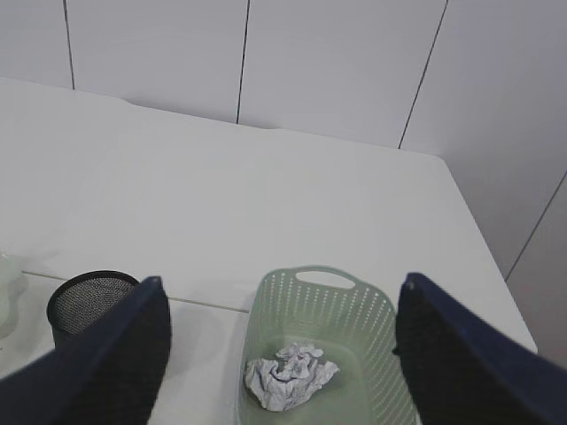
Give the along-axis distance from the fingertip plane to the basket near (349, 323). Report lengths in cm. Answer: 30.4 centimeters.
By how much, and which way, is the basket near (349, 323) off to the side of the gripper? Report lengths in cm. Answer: Right: 8.6 centimeters.
